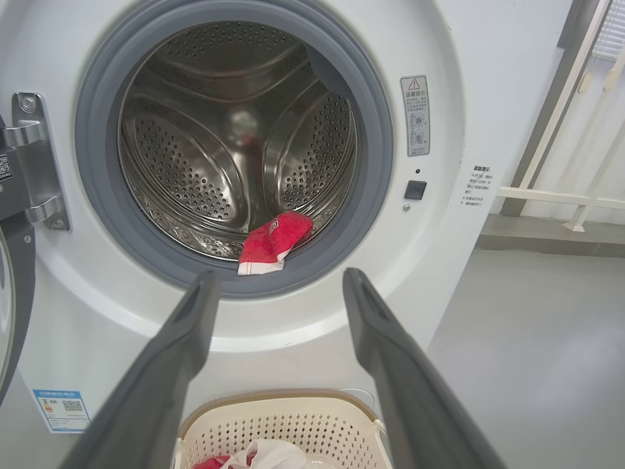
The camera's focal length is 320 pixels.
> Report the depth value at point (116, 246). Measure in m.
Roughly 0.341 metres
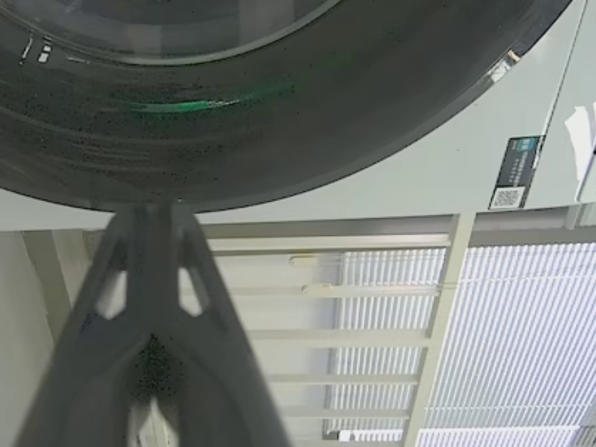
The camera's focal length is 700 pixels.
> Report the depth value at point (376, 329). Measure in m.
Roughly 1.882 metres
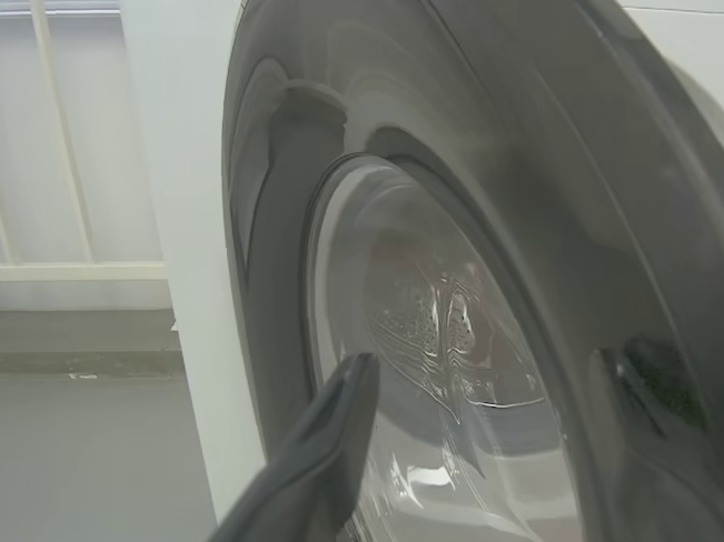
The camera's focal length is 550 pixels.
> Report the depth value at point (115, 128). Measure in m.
Roughly 1.279 metres
